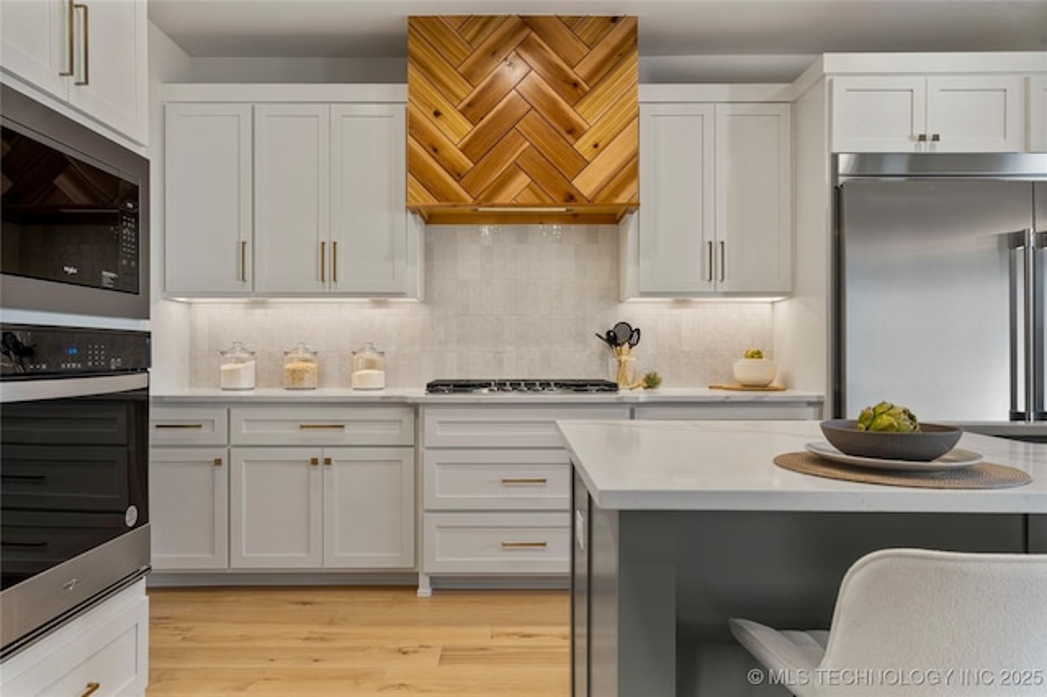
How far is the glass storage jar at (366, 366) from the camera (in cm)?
365.8
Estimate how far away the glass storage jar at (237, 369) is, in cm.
359.6
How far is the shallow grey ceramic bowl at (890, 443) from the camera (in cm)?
128.8
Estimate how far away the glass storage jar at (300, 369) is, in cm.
363.7
